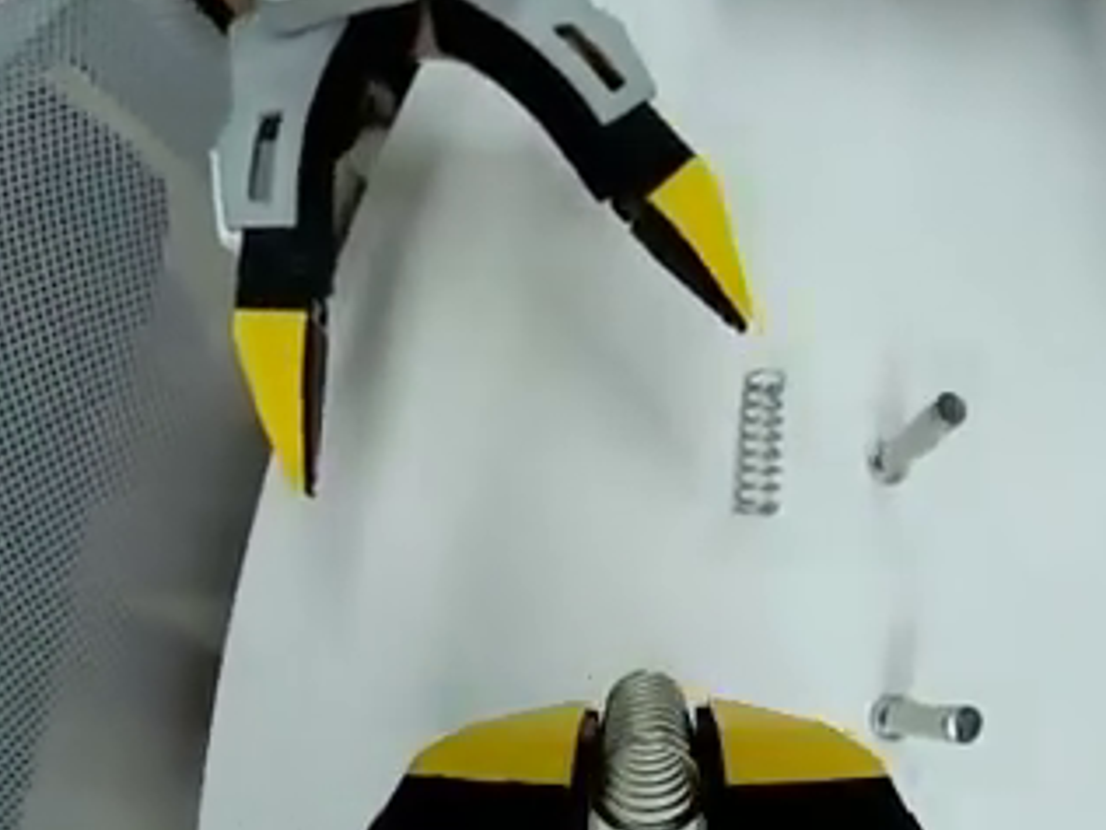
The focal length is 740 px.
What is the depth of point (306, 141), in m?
0.174
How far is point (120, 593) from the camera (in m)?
0.231
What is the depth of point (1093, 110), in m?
0.351
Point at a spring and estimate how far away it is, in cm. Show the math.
Location: (757, 467)
Opposite edges: (757, 369), (757, 513)
Span in pixels = 513 - 369 = 144 px
Real span ≈ 5.4 cm
Distance from the camera = focal length × real span / span in pixels = 740 × 5.4 / 144 = 27.8 cm
